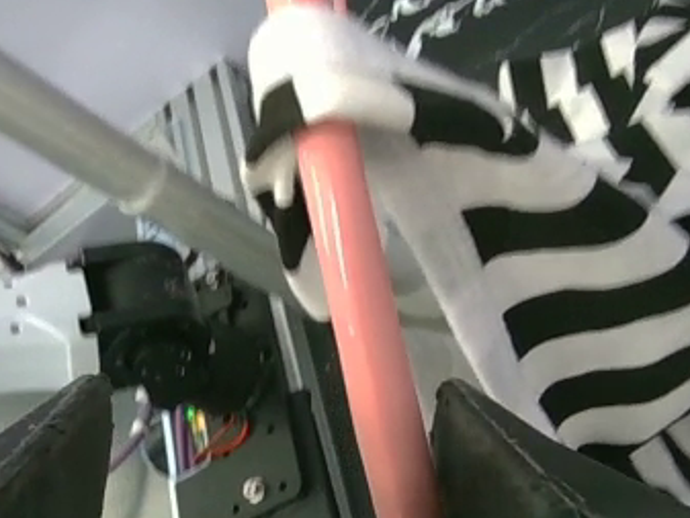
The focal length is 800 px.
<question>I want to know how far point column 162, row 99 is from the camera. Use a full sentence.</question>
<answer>Point column 162, row 99 has a depth from the camera of 74.9 centimetres.</answer>
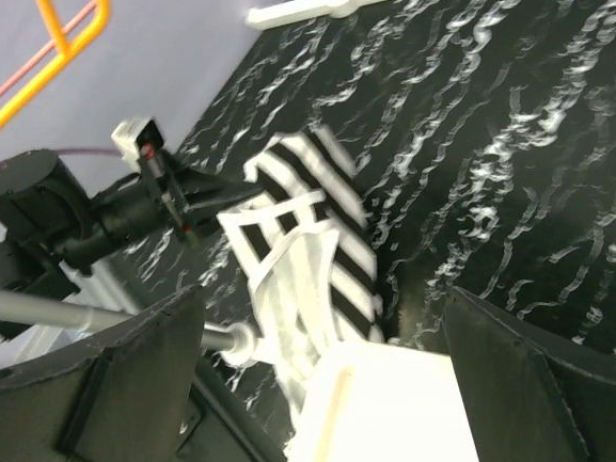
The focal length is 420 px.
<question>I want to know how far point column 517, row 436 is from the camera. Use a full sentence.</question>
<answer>Point column 517, row 436 has a depth from the camera of 8.8 centimetres.</answer>
